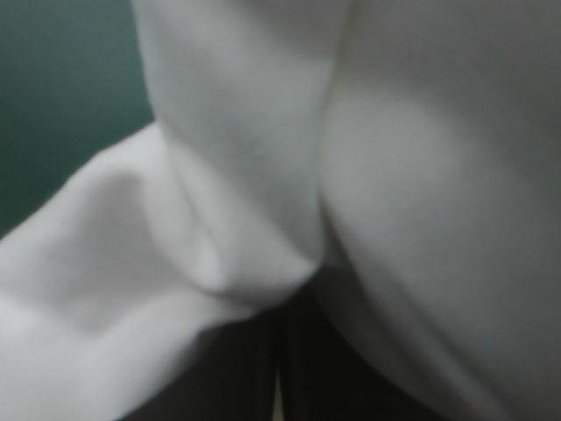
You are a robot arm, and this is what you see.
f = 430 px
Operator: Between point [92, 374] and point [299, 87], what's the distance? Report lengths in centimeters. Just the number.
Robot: 8.5
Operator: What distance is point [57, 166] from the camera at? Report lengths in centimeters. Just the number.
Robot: 10.9
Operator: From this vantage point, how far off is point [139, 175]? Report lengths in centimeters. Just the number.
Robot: 10.8
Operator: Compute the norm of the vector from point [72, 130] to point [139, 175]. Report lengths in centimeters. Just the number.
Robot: 2.0
